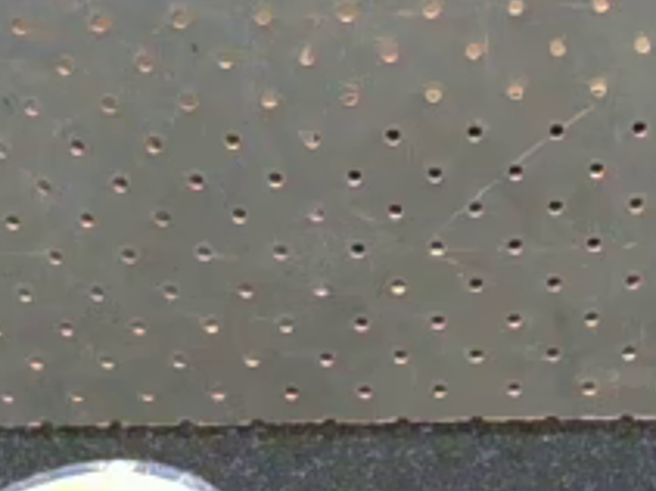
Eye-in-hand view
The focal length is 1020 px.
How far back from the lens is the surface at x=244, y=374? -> Somewhere near 35.8 cm.
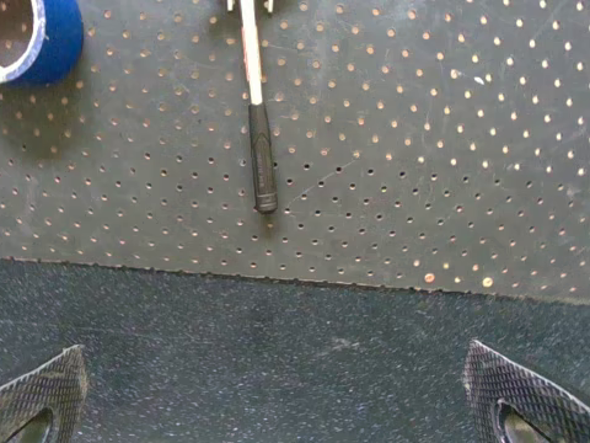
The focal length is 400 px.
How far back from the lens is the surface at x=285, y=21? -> Somewhere near 28.6 cm.
